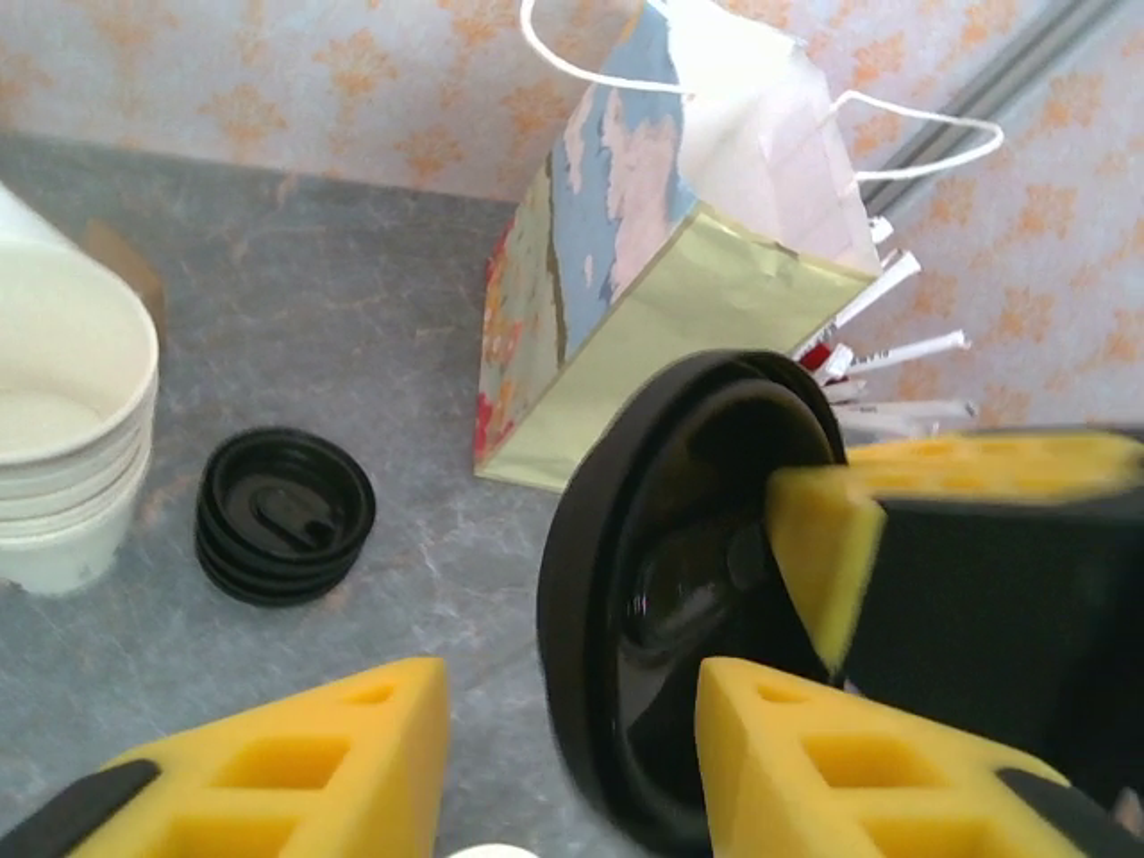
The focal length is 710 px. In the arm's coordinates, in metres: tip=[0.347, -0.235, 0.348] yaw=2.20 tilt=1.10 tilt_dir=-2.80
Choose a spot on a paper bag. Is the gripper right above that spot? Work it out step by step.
Paper bag: pixel (680, 233)
Spot straight below the gripper: (572, 690)
Error right in the image: about 0.094 m
Error up in the image: about 0.212 m
Image right, in the arm's axes = (cos(yaw), sin(yaw)) = (cos(2.20), sin(2.20)) = (-0.589, 0.808)
Image up, in the arm's axes = (-sin(yaw), cos(yaw)) = (-0.808, -0.589)
Move = error right * image right + error up * image up = 0.094 * (-0.589, 0.808) + 0.212 * (-0.808, -0.589) = (-0.227, -0.049) m
Target = tip + move = (0.347, -0.235) + (-0.227, -0.049) = (0.120, -0.284) m
Distance to move = sqrt((-0.227)^2 + (-0.049)^2) = 0.232 m
Lined up (within 0.02 m)? 0.232 >= 0.02, so no
